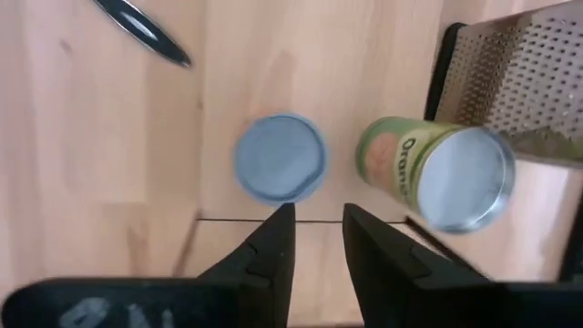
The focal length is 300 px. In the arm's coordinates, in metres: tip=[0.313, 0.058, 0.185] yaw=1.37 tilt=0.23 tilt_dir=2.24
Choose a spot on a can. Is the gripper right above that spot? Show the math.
Can: at (442, 165)
Spot straight below the gripper: (284, 164)
Gap right in the picture ≈ 0.090 m
Gap up in the picture ≈ 0.005 m
Picture right, in the arm's axes = (cos(yaw), sin(yaw)) = (cos(1.37), sin(1.37)) = (0.199, 0.980)
Picture up, in the arm's axes = (-sin(yaw), cos(yaw)) = (-0.980, 0.199)
Move = gap right * picture right + gap up * picture up = 0.090 * (0.199, 0.980) + 0.005 * (-0.980, 0.199) = (0.013, 0.089) m
New position = tip + move = (0.313, 0.058) + (0.013, 0.089) = (0.326, 0.147) m
Length of the move = sqrt(0.013^2 + 0.089^2) = 0.090 m
Lined up (within 0.02 m)? 0.090 >= 0.02, so no
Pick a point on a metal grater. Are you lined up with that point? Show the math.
Metal grater: at (513, 91)
Spot straight below the gripper: (284, 164)
Gap right in the picture ≈ 0.185 m
Gap up in the picture ≈ 0.052 m
Picture right, in the arm's axes = (cos(yaw), sin(yaw)) = (cos(1.37), sin(1.37)) = (0.199, 0.980)
Picture up, in the arm's axes = (-sin(yaw), cos(yaw)) = (-0.980, 0.199)
Move = gap right * picture right + gap up * picture up = 0.185 * (0.199, 0.980) + 0.052 * (-0.980, 0.199) = (-0.014, 0.192) m
New position = tip + move = (0.313, 0.058) + (-0.014, 0.192) = (0.299, 0.250) m
Length of the move = sqrt((-0.014)^2 + 0.192^2) = 0.193 m
Lined up (within 0.02 m)? 0.193 >= 0.02, so no
